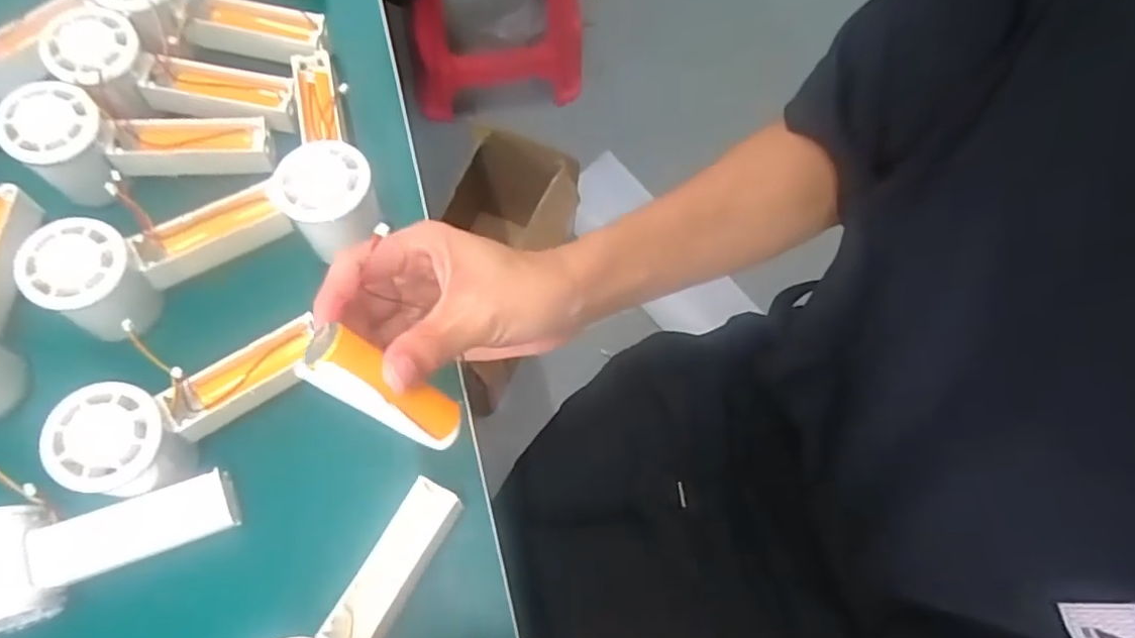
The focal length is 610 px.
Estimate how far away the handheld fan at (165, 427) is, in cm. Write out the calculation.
Edge pixels: (40, 463), (297, 382)
True size ≈ 15.5 cm
Size in the image = √((297 - 40)² + (463 - 382)²) = 269 px
Distance = focal length · true size / size in the image = 610 · 15.5 / 269 = 35.1 cm
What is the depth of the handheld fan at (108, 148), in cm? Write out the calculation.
Edge pixels: (0, 119), (271, 171)
True size ≈ 19.0 cm
Size in the image = √((271 - 0)² + (171 - 119)²) = 276 px
Distance = focal length · true size / size in the image = 610 · 19.0 / 276 = 42.0 cm
